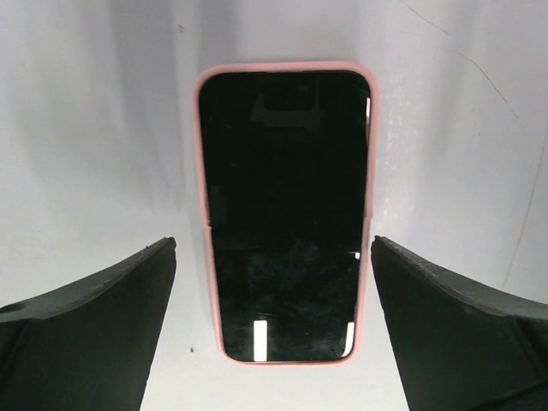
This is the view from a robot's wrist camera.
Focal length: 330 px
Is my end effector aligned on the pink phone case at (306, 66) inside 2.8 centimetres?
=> No.
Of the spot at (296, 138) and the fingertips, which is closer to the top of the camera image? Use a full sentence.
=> The spot at (296, 138) is closer to the top edge than the fingertips.
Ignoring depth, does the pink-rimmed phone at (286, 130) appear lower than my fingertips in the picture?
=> No.
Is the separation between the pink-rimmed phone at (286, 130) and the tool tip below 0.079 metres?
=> Yes.
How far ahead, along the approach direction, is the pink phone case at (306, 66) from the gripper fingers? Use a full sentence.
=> Counting only the direction the gripper points, the pink phone case at (306, 66) is ahead of the jaw tips by 4.9 centimetres.
